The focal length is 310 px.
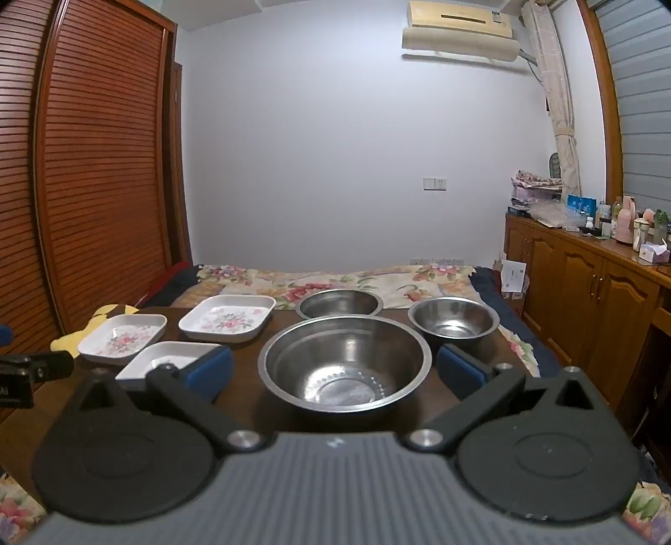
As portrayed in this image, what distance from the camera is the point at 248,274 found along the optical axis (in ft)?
5.234

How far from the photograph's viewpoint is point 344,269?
94.77 inches

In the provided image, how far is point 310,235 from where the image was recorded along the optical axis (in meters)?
2.347

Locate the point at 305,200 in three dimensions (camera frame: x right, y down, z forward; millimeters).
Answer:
(-243, -563, 2268)

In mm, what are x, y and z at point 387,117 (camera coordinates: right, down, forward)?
(359, -1152, 2037)

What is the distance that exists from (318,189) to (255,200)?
0.503 m

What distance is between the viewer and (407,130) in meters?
2.053

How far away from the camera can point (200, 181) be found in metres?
2.283

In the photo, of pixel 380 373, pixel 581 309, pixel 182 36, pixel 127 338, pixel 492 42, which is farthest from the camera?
pixel 182 36

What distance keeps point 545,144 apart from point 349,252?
1874mm

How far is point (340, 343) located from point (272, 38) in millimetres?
2525

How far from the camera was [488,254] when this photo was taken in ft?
7.454

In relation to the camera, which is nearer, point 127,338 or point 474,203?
point 127,338

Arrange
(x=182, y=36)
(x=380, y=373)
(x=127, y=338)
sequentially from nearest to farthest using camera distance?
(x=380, y=373), (x=127, y=338), (x=182, y=36)

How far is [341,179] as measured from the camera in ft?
7.236

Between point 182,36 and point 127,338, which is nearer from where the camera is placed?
point 127,338

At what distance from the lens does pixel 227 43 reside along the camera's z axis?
1908 mm

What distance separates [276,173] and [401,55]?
1337 millimetres

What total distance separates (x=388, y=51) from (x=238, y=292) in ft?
6.606

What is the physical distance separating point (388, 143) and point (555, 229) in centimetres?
130.1

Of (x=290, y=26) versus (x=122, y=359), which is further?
(x=290, y=26)

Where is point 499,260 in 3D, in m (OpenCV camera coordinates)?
(1.228, -0.114, 2.144)

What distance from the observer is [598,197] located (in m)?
1.411
